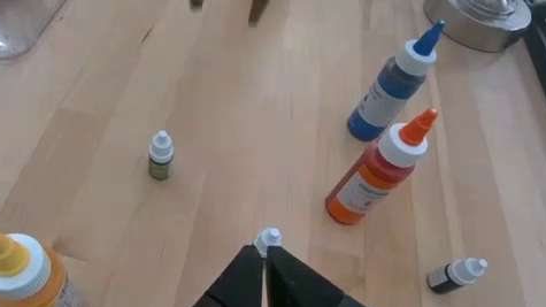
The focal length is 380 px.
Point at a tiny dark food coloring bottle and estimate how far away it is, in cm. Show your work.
Pixel: (454, 276)
Edge pixels: (429, 284), (487, 263)
Apparent size = √((487 - 429)² + (284 - 263)²) = 62 px
Physical size ≈ 4.6 cm
Distance from the camera = focal length · physical size / apparent size = 380 · 4.6 / 62 = 28.2 cm
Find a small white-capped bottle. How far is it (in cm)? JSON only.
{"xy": [160, 148], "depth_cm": 27.7}
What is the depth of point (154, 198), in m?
0.30
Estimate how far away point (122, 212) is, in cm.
28.8
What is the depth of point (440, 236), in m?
0.33
